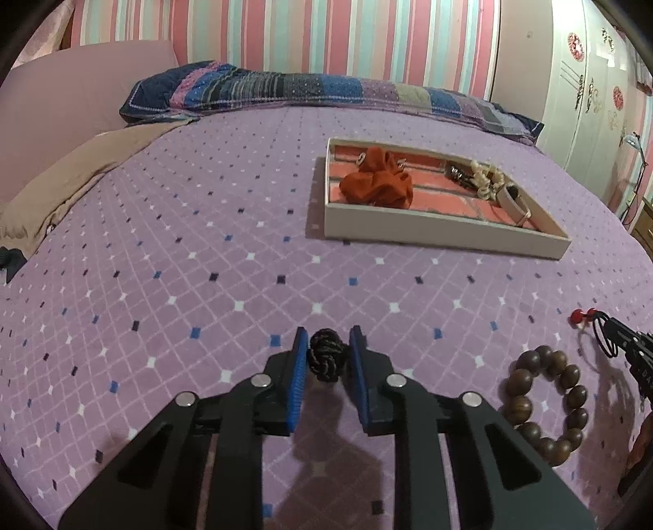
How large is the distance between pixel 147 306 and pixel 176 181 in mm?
257

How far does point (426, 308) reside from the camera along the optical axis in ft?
0.572

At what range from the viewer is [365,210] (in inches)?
8.23

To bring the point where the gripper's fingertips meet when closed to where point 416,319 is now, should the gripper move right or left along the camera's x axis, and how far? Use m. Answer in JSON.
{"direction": "right", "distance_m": 0.063}

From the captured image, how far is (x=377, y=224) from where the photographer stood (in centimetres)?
21.8

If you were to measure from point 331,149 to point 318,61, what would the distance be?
1384 mm

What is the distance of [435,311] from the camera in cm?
17.3

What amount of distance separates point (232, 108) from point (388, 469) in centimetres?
114.1

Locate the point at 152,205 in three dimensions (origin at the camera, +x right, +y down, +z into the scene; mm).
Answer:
(-235, -83, 272)

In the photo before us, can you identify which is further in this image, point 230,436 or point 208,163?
point 208,163

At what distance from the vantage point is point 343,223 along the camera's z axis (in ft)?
0.721

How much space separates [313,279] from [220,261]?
0.266 ft

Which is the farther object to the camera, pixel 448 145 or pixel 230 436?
pixel 448 145

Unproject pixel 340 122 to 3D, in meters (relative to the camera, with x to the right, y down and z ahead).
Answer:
(0.037, -0.415, 0.635)

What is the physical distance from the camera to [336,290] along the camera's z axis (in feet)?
0.603

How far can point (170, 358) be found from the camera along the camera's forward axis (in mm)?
130

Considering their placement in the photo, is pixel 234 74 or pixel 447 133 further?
pixel 234 74

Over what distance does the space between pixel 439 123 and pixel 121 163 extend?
1.104m

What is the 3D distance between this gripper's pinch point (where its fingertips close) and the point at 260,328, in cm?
4.9

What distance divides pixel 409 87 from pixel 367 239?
43.24 inches

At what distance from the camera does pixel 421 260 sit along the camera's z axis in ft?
0.707

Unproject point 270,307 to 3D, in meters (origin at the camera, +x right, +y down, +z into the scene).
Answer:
(-0.039, 0.027, 0.168)

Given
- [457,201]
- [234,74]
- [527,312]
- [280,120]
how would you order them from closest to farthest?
[527,312] → [457,201] → [280,120] → [234,74]

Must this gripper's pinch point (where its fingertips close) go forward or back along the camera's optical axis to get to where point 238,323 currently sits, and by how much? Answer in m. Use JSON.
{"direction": "forward", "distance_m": 0.025}

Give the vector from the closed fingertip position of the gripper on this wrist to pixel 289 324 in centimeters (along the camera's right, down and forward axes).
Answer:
(-2.4, 0.2, 2.9)

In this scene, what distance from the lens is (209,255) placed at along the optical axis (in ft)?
0.665

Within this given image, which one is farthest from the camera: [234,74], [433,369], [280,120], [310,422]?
[234,74]
